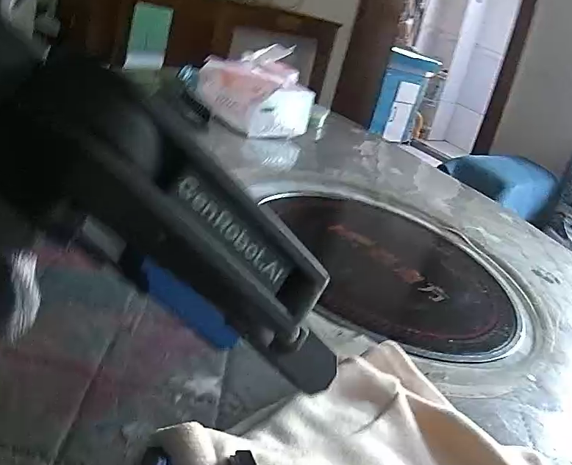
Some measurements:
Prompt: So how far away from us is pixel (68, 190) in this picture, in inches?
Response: Roughly 4.5 in

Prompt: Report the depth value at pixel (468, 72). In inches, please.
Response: Roughly 175.4 in

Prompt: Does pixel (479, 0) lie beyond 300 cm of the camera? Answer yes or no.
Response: Yes

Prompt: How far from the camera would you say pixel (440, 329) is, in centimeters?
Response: Roughly 35.4 cm

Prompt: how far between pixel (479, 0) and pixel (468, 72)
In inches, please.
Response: Roughly 26.3 in

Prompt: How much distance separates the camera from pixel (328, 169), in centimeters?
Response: Roughly 59.7 cm

